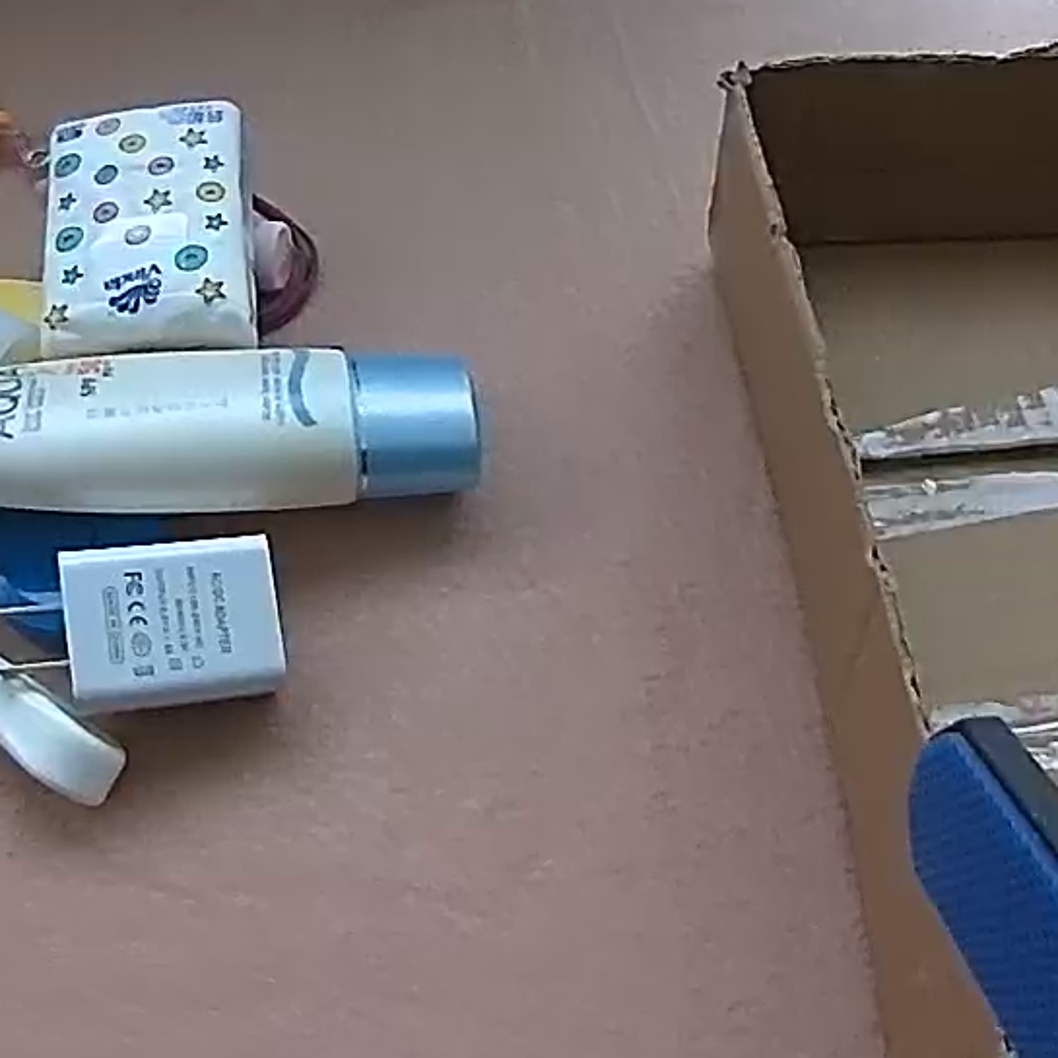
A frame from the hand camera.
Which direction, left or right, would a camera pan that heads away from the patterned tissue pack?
Right
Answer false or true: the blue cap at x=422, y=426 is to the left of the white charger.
False
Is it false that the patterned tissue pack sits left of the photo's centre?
No
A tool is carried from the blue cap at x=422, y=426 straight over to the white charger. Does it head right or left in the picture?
Left
